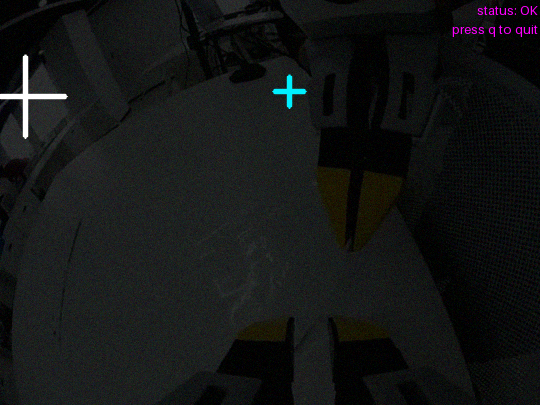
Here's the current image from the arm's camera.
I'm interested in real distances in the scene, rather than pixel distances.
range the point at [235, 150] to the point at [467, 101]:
31.7 centimetres.
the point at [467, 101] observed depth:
14.4 centimetres.
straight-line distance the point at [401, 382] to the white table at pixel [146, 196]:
40.2 centimetres.
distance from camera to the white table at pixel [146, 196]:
35.6 centimetres.
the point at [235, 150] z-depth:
35.5 centimetres.
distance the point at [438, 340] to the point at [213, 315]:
20.8 centimetres.
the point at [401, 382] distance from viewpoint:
4.4 centimetres.
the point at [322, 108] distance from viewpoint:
12.5 centimetres.
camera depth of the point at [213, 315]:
20.5 centimetres.
